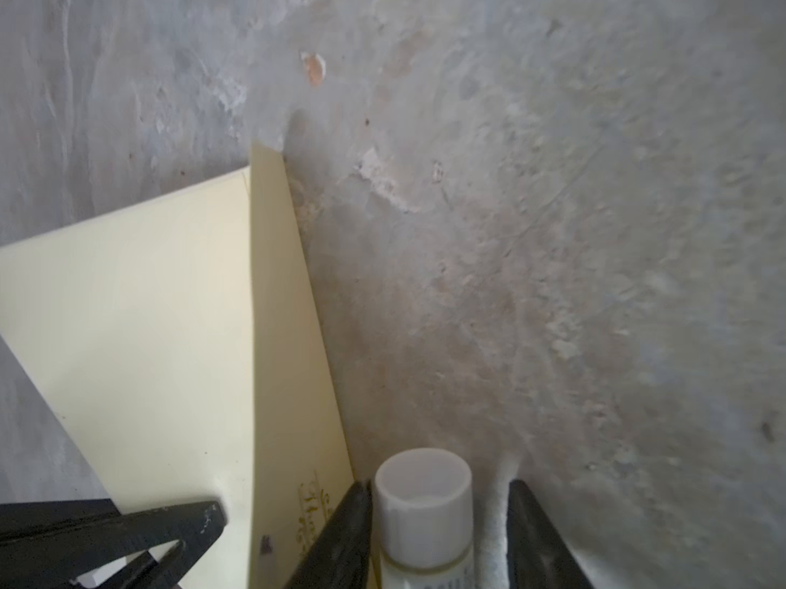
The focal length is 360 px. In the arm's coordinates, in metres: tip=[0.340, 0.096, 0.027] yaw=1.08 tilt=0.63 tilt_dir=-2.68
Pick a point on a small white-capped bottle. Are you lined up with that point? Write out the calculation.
Small white-capped bottle: at (424, 502)
Where the gripper would land if lowered vertically: (426, 504)
Error right in the picture ~ 0.005 m
Error up in the picture ~ 0.007 m
Picture right, in the arm's axes = (cos(yaw), sin(yaw)) = (cos(1.08), sin(1.08)) = (0.471, 0.882)
Picture up, in the arm's axes = (-sin(yaw), cos(yaw)) = (-0.882, 0.471)
Move = error right * picture right + error up * picture up = 0.005 * (0.471, 0.882) + 0.007 * (-0.882, 0.471) = (-0.004, 0.008) m
Goal = tip + move = (0.340, 0.096) + (-0.004, 0.008) = (0.336, 0.104) m
Distance to move = sqrt((-0.004)**2 + 0.008**2) = 0.009 m
Lined up (within 0.02 m)? 0.009 < 0.02, so yes
